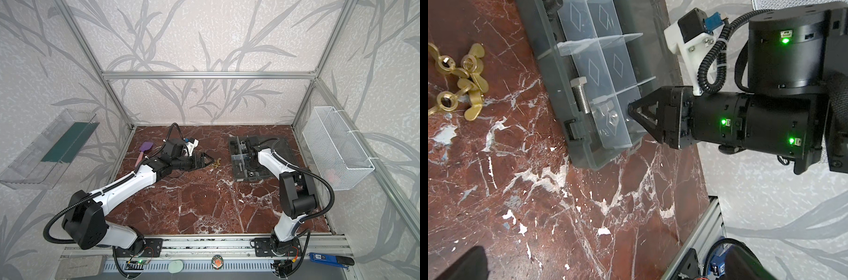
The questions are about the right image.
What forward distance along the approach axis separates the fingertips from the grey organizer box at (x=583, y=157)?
191 millimetres
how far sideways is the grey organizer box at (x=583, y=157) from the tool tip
left: 29 millimetres
